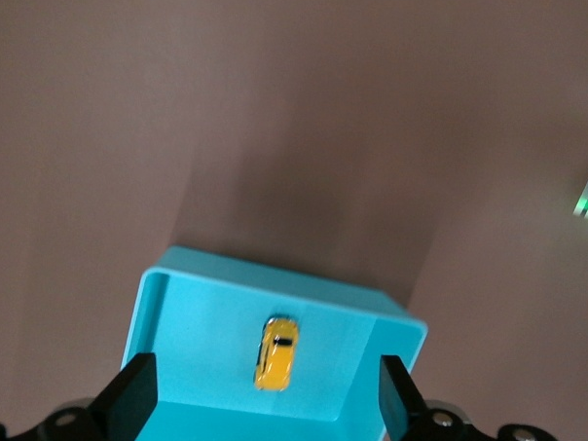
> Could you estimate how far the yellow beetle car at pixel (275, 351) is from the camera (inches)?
About 18.6 in from the camera.
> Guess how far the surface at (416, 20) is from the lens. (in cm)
Looks like 42.3 cm.
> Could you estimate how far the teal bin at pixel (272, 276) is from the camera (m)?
The depth is 0.432 m.
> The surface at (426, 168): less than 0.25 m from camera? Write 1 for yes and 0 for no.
0
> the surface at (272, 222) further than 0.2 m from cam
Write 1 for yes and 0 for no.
1
